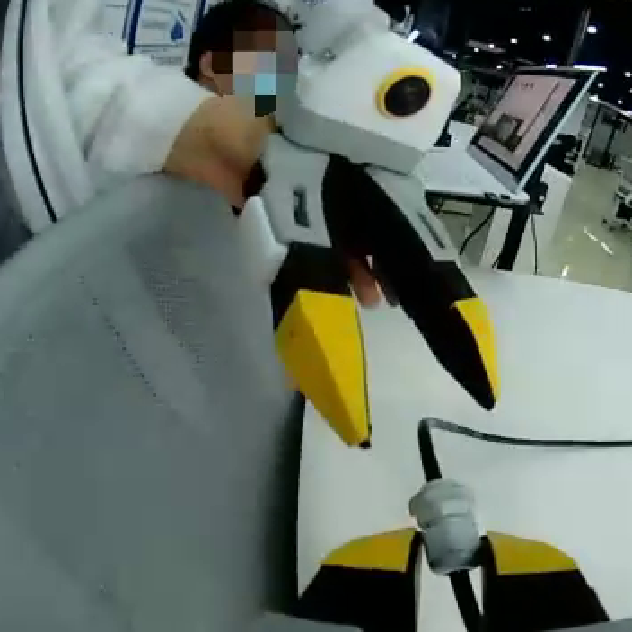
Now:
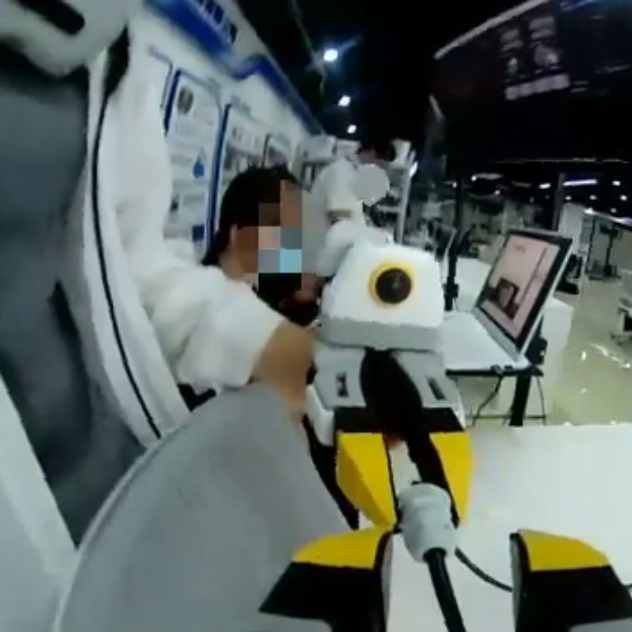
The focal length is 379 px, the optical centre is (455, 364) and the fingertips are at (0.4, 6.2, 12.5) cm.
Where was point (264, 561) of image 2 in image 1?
[179, 385]
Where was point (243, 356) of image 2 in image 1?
[159, 139]
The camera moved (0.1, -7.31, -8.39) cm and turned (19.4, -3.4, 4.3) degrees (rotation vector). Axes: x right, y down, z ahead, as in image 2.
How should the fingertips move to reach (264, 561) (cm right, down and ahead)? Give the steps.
Match in image 1: (179, 385)
Lens distortion: too large to triangulate
Depth by eye ≈ 26.7 cm
Right of the camera ≈ -16.6 cm
Down from the camera ≈ 17.2 cm
Offset = (right, down, depth) - fingertips = (-16.6, 17.2, 26.7) - (0.4, 6.2, 12.5) = (-17.0, 11.0, 14.2) cm
Is that point where the fingertips would close? no
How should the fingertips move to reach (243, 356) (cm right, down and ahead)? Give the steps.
Match in image 1: (159, 139)
Lens distortion: too large to triangulate
Depth by eye ≈ 29.9 cm
Right of the camera ≈ -18.9 cm
Down from the camera ≈ -0.7 cm
Offset = (right, down, depth) - fingertips = (-18.9, -0.7, 29.9) - (0.4, 6.2, 12.5) = (-19.3, -6.9, 17.4) cm
Is that point where the fingertips would close? no
